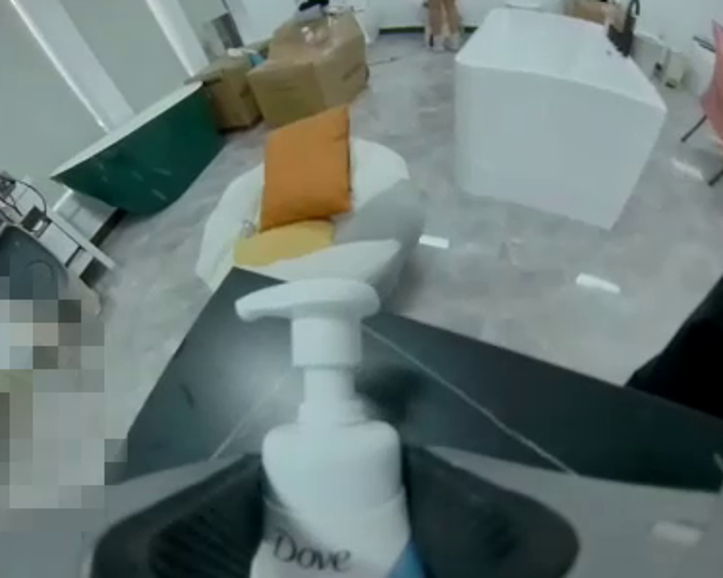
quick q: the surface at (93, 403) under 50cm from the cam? no
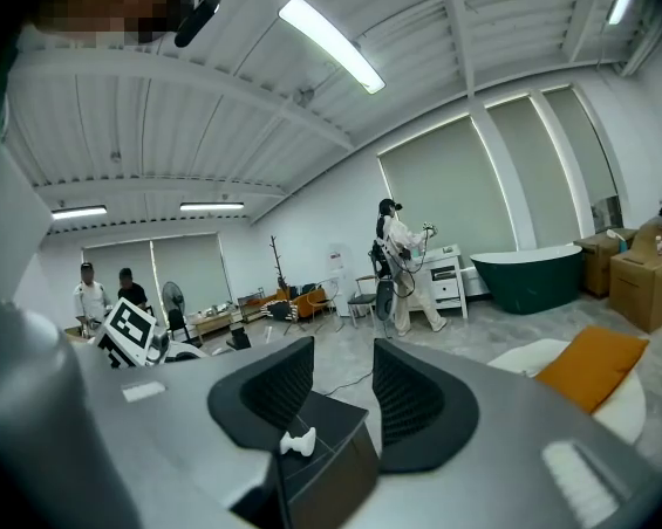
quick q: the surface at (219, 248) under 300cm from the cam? no
